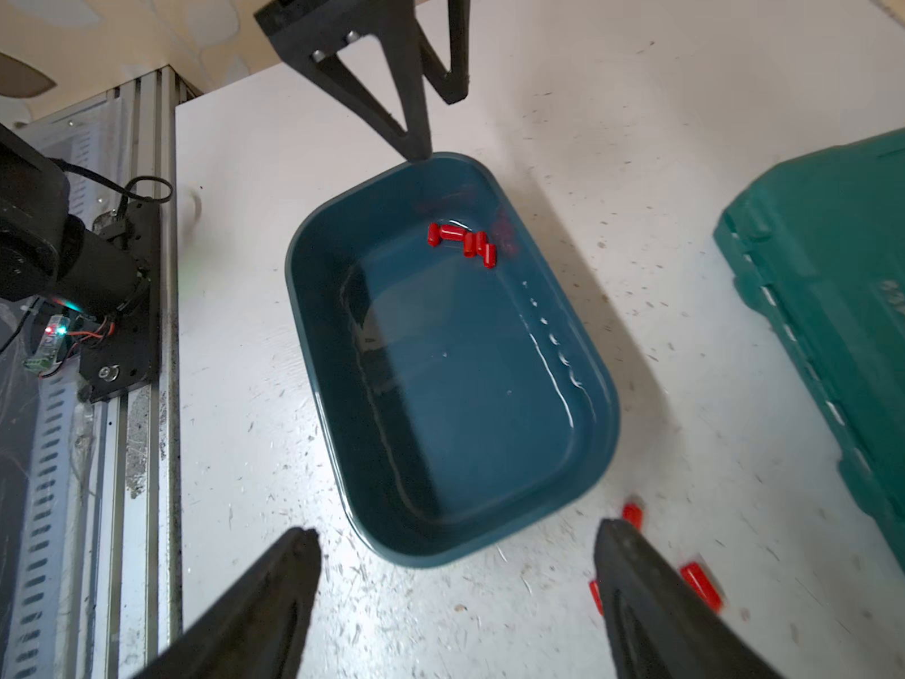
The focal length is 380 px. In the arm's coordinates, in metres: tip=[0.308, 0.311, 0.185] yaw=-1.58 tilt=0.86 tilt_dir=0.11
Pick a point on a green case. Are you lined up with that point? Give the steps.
Green case: at (850, 241)
Where the gripper would land if lowered straight down: (487, 518)
Gap right in the picture: about 0.221 m
Gap up in the picture: about 0.142 m
Picture right, in the arm's axes = (cos(yaw), sin(yaw)) = (cos(-1.58), sin(-1.58)) = (-0.009, -1.000)
Picture up, in the arm's axes = (-sin(yaw), cos(yaw)) = (1.000, -0.009)
Move = gap right * picture right + gap up * picture up = 0.221 * (-0.009, -1.000) + 0.142 * (1.000, -0.009) = (0.140, -0.222) m
New position = tip + move = (0.308, 0.311) + (0.140, -0.222) = (0.448, 0.089) m
Length of the move = sqrt(0.140^2 + (-0.222)^2) = 0.262 m
Lined up (within 0.02 m)? 0.262 >= 0.02, so no
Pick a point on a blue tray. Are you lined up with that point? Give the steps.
Blue tray: at (466, 397)
Where the gripper would land if lowered straight down: (487, 518)
Gap right in the picture: about -0.014 m
Gap up in the picture: about 0.077 m
Picture right, in the arm's axes = (cos(yaw), sin(yaw)) = (cos(-1.58), sin(-1.58)) = (-0.009, -1.000)
Picture up, in the arm's axes = (-sin(yaw), cos(yaw)) = (1.000, -0.009)
Move = gap right * picture right + gap up * picture up = -0.014 * (-0.009, -1.000) + 0.077 * (1.000, -0.009) = (0.077, 0.013) m
New position = tip + move = (0.308, 0.311) + (0.077, 0.013) = (0.385, 0.324) m
Length of the move = sqrt(0.077^2 + 0.013^2) = 0.078 m
Lined up (within 0.02 m)? 0.078 >= 0.02, so no
